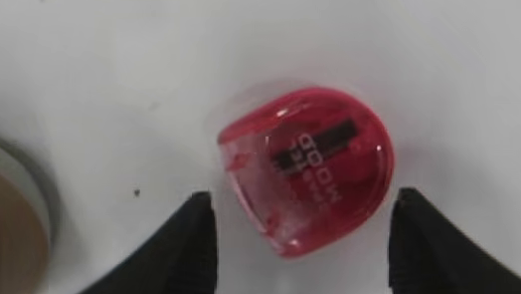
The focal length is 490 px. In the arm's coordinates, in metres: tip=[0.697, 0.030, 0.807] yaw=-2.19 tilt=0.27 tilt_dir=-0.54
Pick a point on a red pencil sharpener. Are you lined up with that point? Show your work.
Red pencil sharpener: at (308, 165)
Going straight down, the gripper lands at: (300, 204)
Offset right in the image ≈ 0.002 m
Offset up in the image ≈ 0.011 m
Image right, in the arm's axes = (cos(yaw), sin(yaw)) = (cos(-2.19), sin(-2.19)) = (-0.580, -0.814)
Image up, in the arm's axes = (-sin(yaw), cos(yaw)) = (0.814, -0.580)
Move = offset right × image right + offset up × image up = 0.002 × (-0.580, -0.814) + 0.011 × (0.814, -0.580) = (0.008, -0.008) m
Goal = tip + move = (0.697, 0.030) + (0.008, -0.008) = (0.705, 0.022) m
Length of the move = √(0.008² + (-0.008)²) = 0.011 m
Lined up (within 0.02 m)? 0.011 < 0.02, so yes
